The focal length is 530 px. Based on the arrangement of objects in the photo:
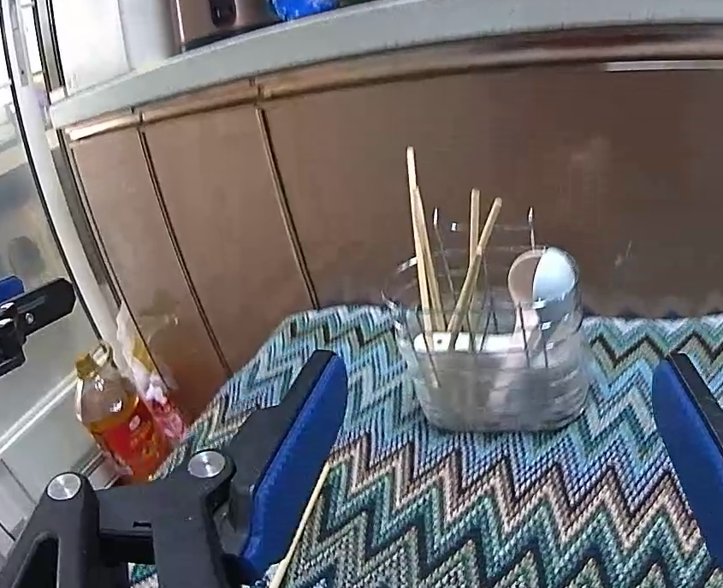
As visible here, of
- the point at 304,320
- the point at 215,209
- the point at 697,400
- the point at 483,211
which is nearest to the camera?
the point at 697,400

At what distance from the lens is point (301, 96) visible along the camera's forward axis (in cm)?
53.3

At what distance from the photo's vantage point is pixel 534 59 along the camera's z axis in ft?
1.289

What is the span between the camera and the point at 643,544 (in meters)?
0.279

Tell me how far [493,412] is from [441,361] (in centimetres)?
6.1

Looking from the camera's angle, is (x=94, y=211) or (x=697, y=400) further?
(x=94, y=211)

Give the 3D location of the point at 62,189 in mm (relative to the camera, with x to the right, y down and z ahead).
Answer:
(-670, -192, 1006)

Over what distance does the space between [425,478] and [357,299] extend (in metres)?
0.298

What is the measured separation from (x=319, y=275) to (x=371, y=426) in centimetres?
25.3

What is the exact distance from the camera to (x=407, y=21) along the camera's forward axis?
426 millimetres

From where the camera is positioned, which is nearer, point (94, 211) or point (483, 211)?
point (483, 211)

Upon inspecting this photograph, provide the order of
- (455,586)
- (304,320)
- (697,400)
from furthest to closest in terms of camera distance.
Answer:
1. (304,320)
2. (455,586)
3. (697,400)

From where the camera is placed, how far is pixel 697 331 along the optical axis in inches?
16.27

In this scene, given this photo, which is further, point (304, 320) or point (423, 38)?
point (304, 320)

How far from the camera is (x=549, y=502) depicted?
0.337m

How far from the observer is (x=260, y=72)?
21.42 inches

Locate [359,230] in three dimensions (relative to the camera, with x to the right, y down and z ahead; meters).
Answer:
(-0.002, -0.070, 0.591)

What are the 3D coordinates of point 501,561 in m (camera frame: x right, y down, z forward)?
(0.081, 0.180, 0.310)

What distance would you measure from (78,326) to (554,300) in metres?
1.116

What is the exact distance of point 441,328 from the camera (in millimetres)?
393

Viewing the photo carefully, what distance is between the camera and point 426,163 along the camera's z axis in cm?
50.3

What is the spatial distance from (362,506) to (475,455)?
97 millimetres

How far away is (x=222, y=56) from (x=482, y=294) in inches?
16.03
